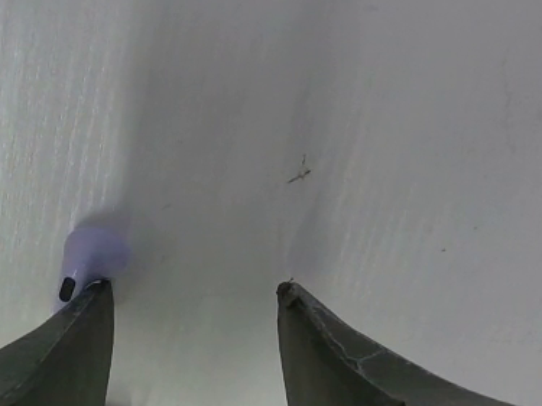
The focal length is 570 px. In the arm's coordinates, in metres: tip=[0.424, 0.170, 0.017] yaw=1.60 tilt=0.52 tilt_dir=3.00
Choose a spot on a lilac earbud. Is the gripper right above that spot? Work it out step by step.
Lilac earbud: at (97, 253)
Where the gripper would land: (193, 284)
Offset right in the image ≈ -0.026 m
Offset up in the image ≈ 0.011 m
Image right, in the arm's axes = (cos(yaw), sin(yaw)) = (cos(1.60), sin(1.60)) = (-0.029, 1.000)
Image up, in the arm's axes = (-sin(yaw), cos(yaw)) = (-1.000, -0.029)
Move = offset right × image right + offset up × image up = -0.026 × (-0.029, 1.000) + 0.011 × (-1.000, -0.029) = (-0.010, -0.026) m
Target = tip + move = (0.424, 0.170) + (-0.010, -0.026) = (0.414, 0.144) m
Length of the move = √((-0.010)² + (-0.026)²) = 0.028 m
Lined up (within 0.02 m)? 0.028 ≥ 0.02, so no
